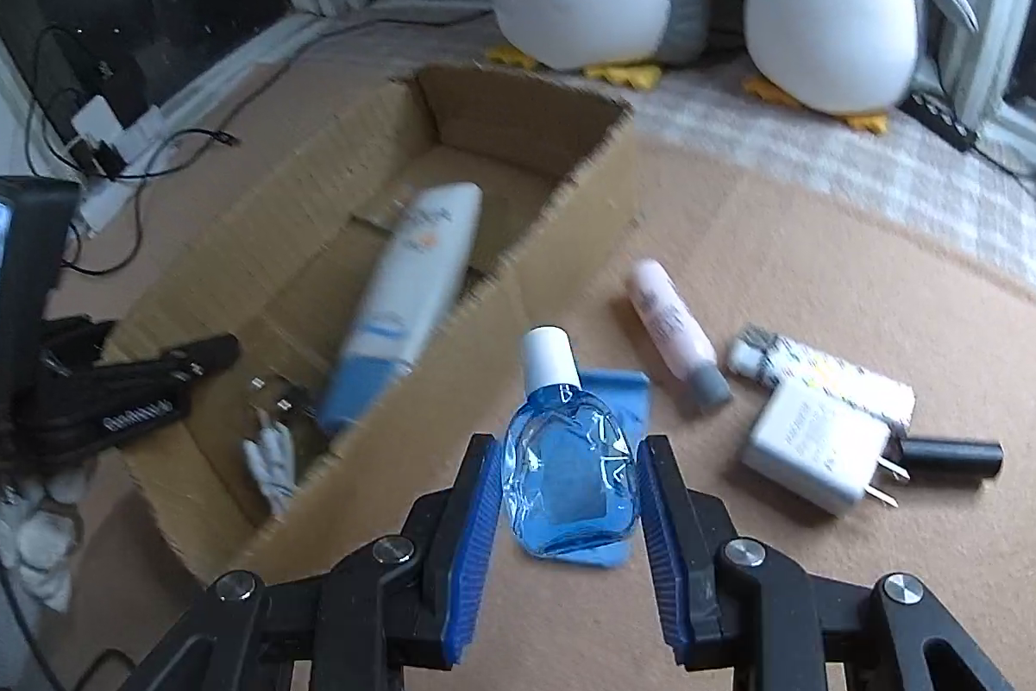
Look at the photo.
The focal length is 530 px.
how wide the blue bottle at (570, 474) is?
(1) 1.8 inches
(2) 1.1 inches
(3) 3.1 inches
=> (2)
please estimate depth for the blue bottle at (570, 474)
(1) 7.6 inches
(2) 13.4 inches
(3) 4.4 inches
=> (3)
